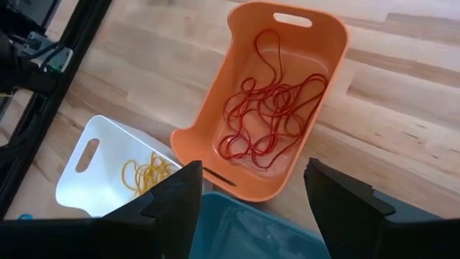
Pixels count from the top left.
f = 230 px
Quick one: in the image, is the orange basket at (246, 136) down or up from the orange-red basket at (315, 43)?
a) up
b) down
b
Looking at this image, is the orange-red basket at (315, 43) to the left of the gripper?
a) Yes
b) No
b
Which vertical direction in the image takes the gripper toward the teal basket at (240, 233), down or up?
a) up
b) down
b
The orange-red basket at (315, 43) is the destination. Which way should the teal basket at (240, 233) be pushed: left or right?
a) left
b) right
b
